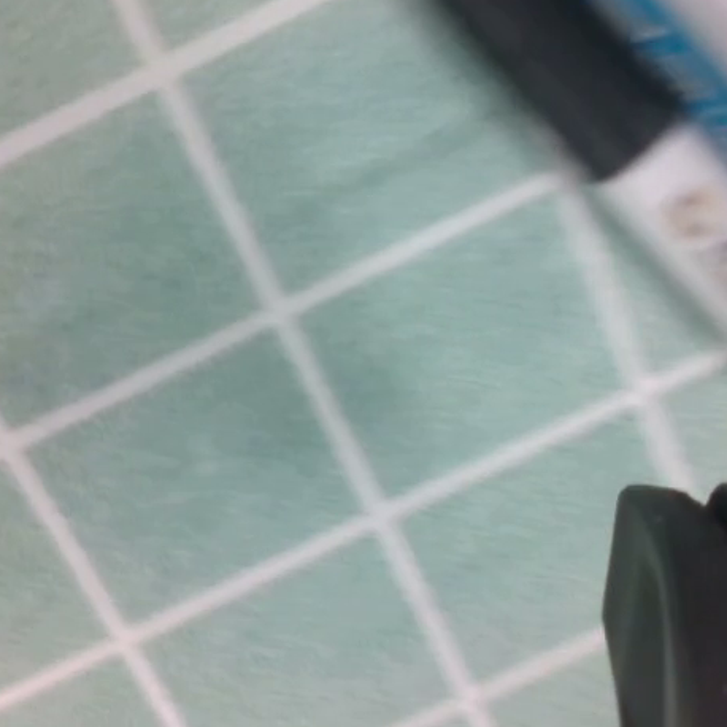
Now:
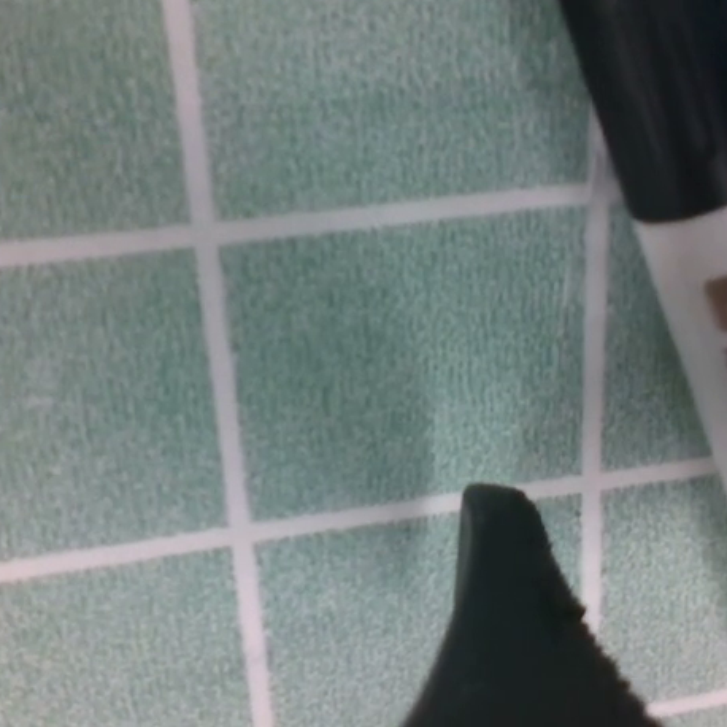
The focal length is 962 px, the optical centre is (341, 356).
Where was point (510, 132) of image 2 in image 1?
[474, 157]
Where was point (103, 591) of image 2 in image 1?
[299, 588]
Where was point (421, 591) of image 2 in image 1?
[538, 520]
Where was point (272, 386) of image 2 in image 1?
[366, 402]
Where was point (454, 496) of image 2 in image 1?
[536, 439]
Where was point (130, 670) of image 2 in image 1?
[339, 642]
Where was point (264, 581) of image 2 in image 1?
[413, 548]
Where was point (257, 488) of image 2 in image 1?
[379, 478]
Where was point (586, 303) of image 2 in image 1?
[584, 260]
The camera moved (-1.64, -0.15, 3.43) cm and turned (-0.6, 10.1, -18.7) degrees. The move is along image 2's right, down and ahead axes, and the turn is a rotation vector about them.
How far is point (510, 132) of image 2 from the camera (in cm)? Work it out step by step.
In image 1: (474, 157)
Lens distortion: small
Corrected for the turn = (474, 157) rotated by (0.6, -10.1, 18.7) degrees = (364, 175)
Shift in x = 364 − 510 = -146 px
Pixels from centre = 364 − 341 = 23 px
Depth = (focal length × move right − pixels from centre × move ahead) / shift = (962 × (-1.64) − 23 × 3.43) / (-146) = (-1577.68 − 78.89) / (-146) = -1656.57 / (-146) = 11.3 cm
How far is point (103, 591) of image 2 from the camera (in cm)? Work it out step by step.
In image 1: (299, 588)
Lens distortion: small
Corrected for the turn = (299, 588) rotated by (0.6, -10.1, 18.7) degrees = (56, 530)
Shift in y = 530 − 591 = -61 px
Pixels from centre = 530 − 356 = 174 px
Depth = (focal length × move down − pixels from centre × move ahead) / shift = (962 × (-0.15) − 174 × 3.43) / (-61) = (-144.3 − 596.82) / (-61) = -741.12 / (-61) = 12.1 cm
